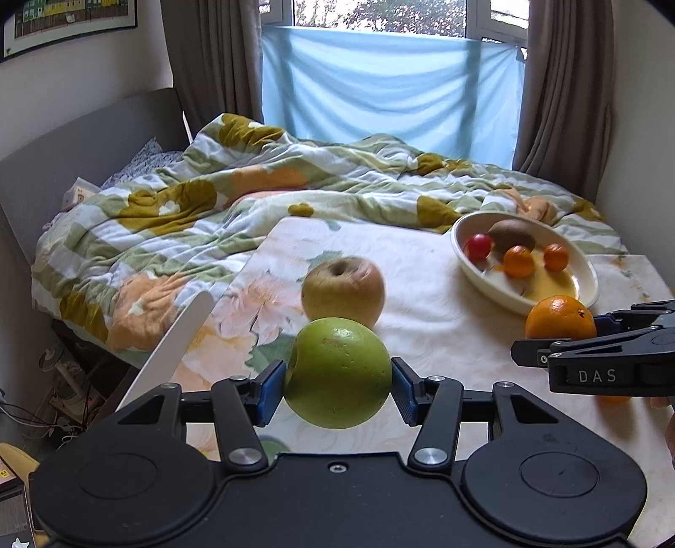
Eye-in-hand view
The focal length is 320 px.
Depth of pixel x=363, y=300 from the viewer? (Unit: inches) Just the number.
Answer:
9.3
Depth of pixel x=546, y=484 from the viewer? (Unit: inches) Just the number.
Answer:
1.8
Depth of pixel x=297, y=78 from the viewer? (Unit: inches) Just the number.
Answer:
50.0
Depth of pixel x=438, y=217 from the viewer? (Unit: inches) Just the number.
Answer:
28.8
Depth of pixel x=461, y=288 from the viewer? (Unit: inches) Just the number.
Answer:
12.4
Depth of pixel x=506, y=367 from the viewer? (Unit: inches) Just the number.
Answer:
9.4
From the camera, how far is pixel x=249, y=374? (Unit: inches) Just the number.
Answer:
9.5
